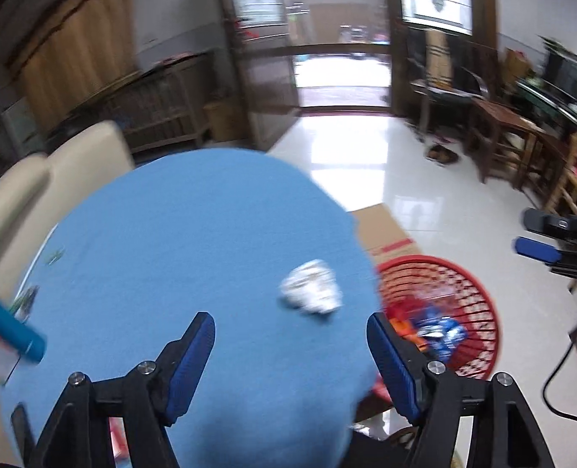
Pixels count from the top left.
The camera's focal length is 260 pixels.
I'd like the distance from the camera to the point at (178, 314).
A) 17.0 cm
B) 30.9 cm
B) 30.9 cm
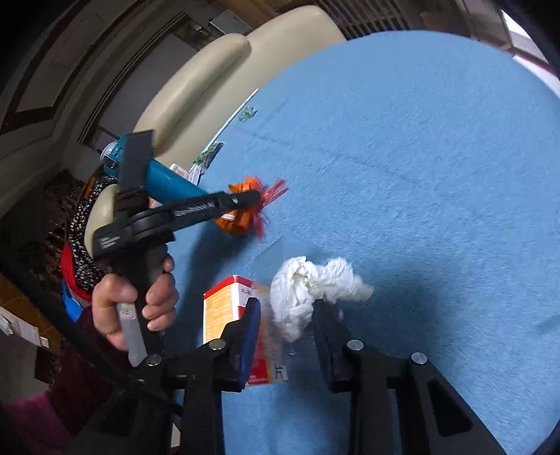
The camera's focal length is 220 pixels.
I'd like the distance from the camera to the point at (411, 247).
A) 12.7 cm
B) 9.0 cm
A) 12.7 cm
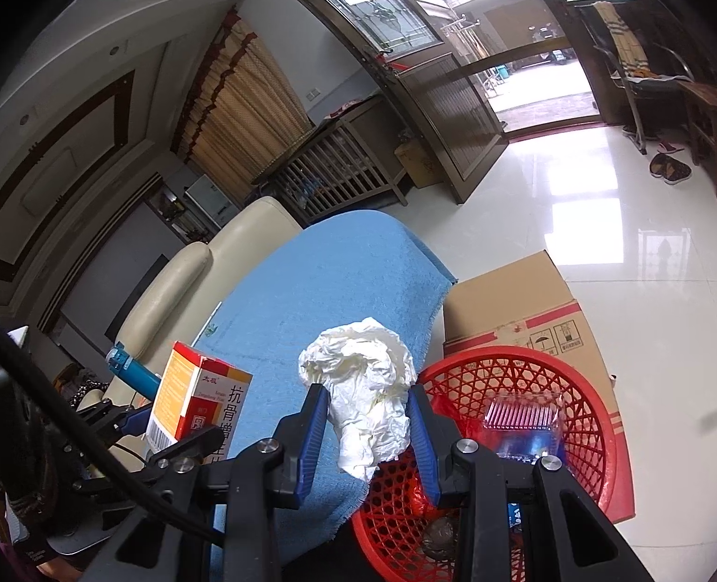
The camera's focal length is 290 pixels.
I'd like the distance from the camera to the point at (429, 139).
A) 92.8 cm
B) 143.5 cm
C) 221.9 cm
B) 143.5 cm
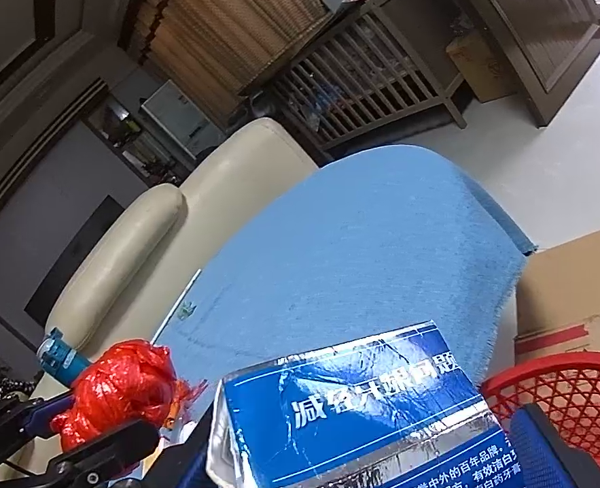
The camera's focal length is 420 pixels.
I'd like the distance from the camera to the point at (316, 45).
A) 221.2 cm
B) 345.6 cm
A) 221.2 cm
